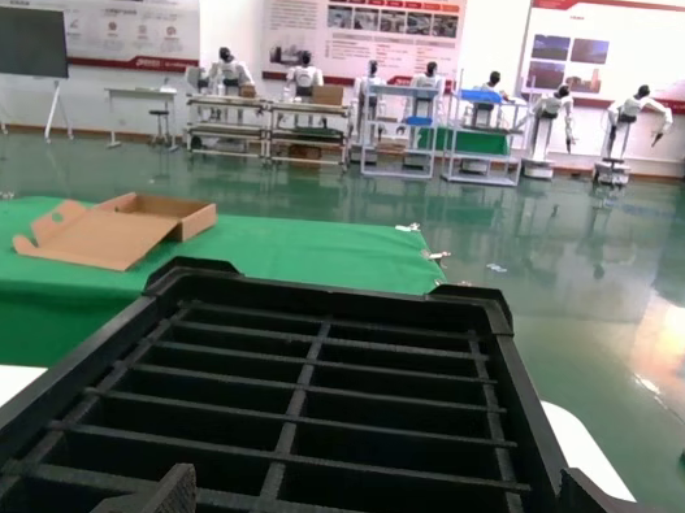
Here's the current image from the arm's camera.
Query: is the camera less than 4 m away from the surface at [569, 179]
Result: No.
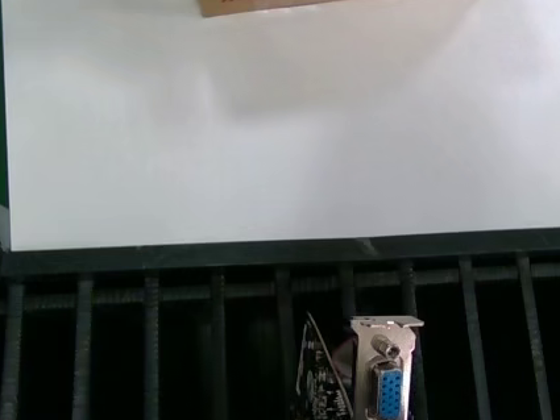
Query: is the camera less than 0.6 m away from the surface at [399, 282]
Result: Yes.
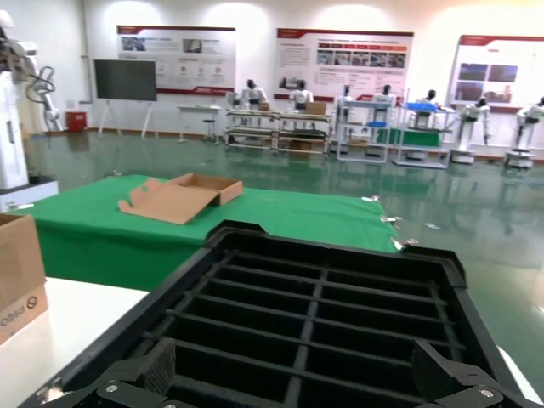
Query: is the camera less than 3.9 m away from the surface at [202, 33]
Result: No.
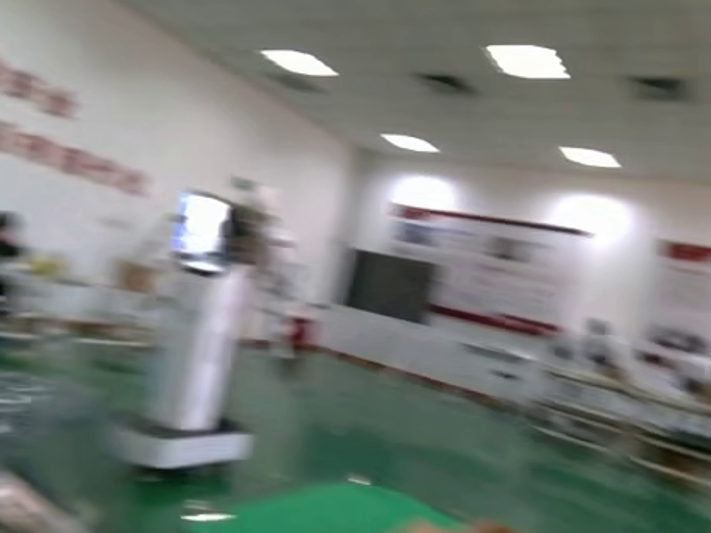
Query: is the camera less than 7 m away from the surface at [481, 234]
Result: No.
